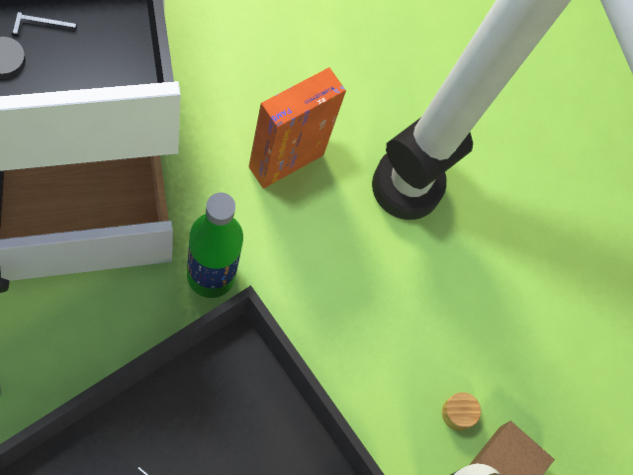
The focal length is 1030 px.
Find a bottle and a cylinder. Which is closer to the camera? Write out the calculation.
Bottle: pixel (215, 247), depth ≈ 112.2 cm
Cylinder: pixel (461, 411), depth ≈ 123.9 cm
Compare the depths: 112.2 < 123.9
Closer: bottle
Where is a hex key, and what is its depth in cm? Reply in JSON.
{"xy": [39, 21], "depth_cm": 93.9}
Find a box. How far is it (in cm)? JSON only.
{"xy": [295, 127], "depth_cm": 119.4}
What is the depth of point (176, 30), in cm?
139.0
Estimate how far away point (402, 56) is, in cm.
142.4
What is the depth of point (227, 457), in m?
1.203
